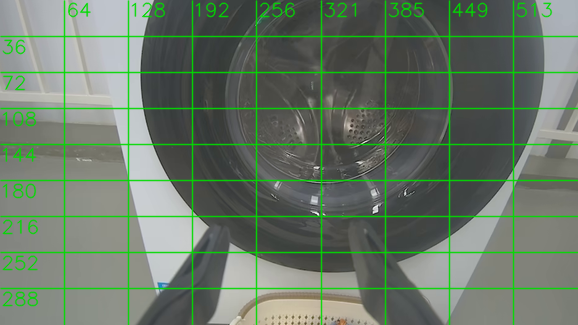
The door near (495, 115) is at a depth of 35.5 centimetres.
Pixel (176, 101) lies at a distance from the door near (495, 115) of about 38.1 centimetres.
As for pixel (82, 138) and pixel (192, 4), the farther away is pixel (82, 138).
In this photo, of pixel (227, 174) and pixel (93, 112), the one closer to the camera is pixel (227, 174).
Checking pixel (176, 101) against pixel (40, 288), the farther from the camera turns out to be pixel (40, 288).
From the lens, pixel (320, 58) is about 40.1 centimetres away.
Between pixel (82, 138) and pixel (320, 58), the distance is 115.5 centimetres.
